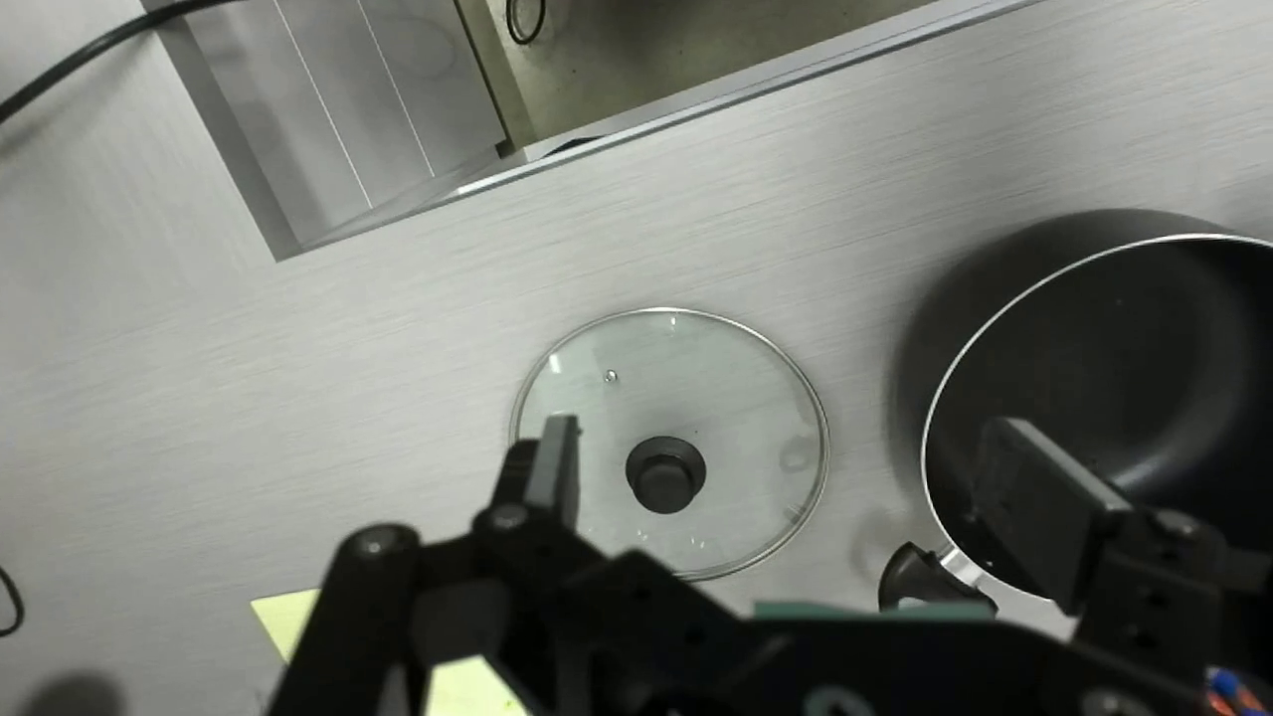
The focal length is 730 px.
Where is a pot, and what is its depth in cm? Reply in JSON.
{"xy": [1089, 331], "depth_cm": 49.3}
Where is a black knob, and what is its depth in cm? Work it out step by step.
Position in the image: (664, 470)
Opposite edges: (627, 475), (704, 475)
Apparent size = 704 − 627 = 77 px
Physical size ≈ 5.7 cm
Depth = focal length × physical size / apparent size = 730 × 5.7 / 77 = 54.0 cm
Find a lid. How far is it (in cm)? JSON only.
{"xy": [704, 446], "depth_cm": 57.5}
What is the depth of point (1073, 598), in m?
0.126
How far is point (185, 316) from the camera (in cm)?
58.3
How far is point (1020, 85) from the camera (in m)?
0.449
